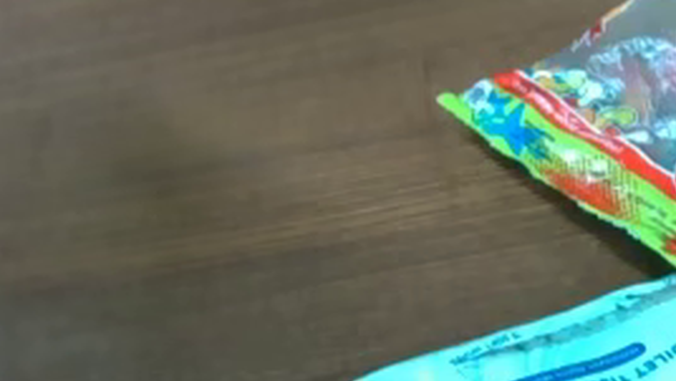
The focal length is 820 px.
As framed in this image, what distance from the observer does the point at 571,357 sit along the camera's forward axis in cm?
21.4

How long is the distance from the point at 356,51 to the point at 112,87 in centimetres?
11.2

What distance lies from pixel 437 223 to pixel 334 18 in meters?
0.146

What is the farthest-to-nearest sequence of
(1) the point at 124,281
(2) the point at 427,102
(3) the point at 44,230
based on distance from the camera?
(2) the point at 427,102, (3) the point at 44,230, (1) the point at 124,281

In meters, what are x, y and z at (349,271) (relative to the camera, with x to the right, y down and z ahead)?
(0.004, 0.029, 0.289)

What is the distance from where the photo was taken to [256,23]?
0.410 metres

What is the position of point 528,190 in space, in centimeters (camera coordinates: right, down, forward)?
(7.2, 0.0, 30.7)

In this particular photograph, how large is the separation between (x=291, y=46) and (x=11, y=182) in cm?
13.7

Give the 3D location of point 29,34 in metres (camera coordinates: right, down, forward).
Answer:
(-0.153, -0.077, 0.428)

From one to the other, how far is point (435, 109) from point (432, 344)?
0.119 metres

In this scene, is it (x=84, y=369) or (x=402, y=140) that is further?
(x=402, y=140)

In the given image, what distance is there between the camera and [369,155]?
33.2cm

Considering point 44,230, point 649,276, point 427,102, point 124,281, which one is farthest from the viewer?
point 427,102

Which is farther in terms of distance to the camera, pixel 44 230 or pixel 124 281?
pixel 44 230

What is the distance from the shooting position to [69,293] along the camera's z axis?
0.300 meters

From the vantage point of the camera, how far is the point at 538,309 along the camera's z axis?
0.266m

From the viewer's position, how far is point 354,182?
1.053 ft

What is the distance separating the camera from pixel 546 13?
38.6 centimetres

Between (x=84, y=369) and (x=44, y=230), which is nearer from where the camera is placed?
(x=84, y=369)

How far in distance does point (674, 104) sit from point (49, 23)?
0.307m

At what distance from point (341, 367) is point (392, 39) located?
0.181 m

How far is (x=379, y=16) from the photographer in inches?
15.85

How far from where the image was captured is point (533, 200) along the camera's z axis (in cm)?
30.2
